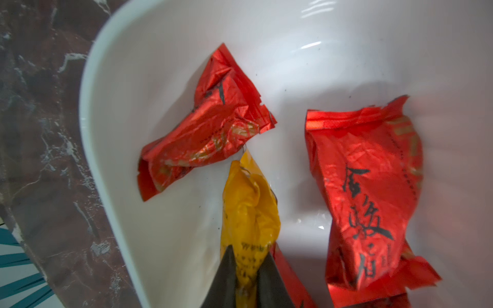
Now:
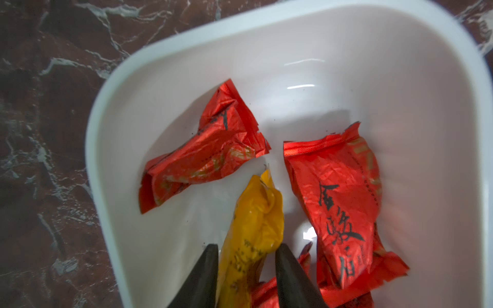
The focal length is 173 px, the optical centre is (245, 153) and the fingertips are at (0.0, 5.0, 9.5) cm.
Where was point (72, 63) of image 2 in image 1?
[82, 56]
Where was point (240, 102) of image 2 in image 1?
[238, 71]
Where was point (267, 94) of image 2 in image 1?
[276, 59]
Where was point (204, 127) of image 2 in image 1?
[199, 103]
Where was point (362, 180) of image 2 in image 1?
[400, 168]
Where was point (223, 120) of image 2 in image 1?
[219, 93]
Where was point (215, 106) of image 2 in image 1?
[209, 78]
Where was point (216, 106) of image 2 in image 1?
[210, 78]
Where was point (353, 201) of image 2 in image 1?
[385, 192]
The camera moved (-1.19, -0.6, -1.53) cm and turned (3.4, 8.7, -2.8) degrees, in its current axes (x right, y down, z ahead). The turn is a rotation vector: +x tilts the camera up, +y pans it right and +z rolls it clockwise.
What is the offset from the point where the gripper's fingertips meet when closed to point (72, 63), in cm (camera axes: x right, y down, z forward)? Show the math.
Same point in image 1: (82, 56)
Lens distortion: small
With the camera's turn undone = (82, 56) rotated by (-3.4, -8.7, 2.8) degrees = (37, 44)
Disparity in x = 37 - 72 = -35 px
Pixels from centre = 37 - 245 = -208 px
Depth = (focal length · move right - pixels from centre · move ahead) / disparity = (173 · (-1.19) - (-208) · (-1.53)) / (-35) = (-205.87 - 318.24) / (-35) = -524.11 / (-35) = 15.0 cm
Right of the camera ≈ -15.1 cm
Down from the camera ≈ -7.4 cm
From the fingertips = (right, down, depth) - fingertips = (-15.1, -7.4, 15.0) - (0.0, 5.0, 9.5) = (-15.1, -12.4, 5.5) cm
Between the fingers? no
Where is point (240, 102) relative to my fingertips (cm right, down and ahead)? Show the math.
Same point in image 1: (238, 71)
Lens distortion: small
With the camera's turn undone = (238, 71) rotated by (-3.4, -8.7, 2.8) degrees = (216, 81)
Disparity in x = 216 - 240 = -24 px
Pixels from centre = 216 - 245 = -29 px
Depth = (focal length · move right - pixels from centre · move ahead) / disparity = (173 · (-1.19) - (-29) · (-1.53)) / (-24) = (-205.87 - 44.37) / (-24) = -250.24 / (-24) = 10.4 cm
Right of the camera ≈ -0.3 cm
Down from the camera ≈ -2.8 cm
From the fingertips = (right, down, depth) - fingertips = (-0.3, -2.8, 10.4) - (0.0, 5.0, 9.5) = (-0.3, -7.8, 0.9) cm
Between the fingers? no
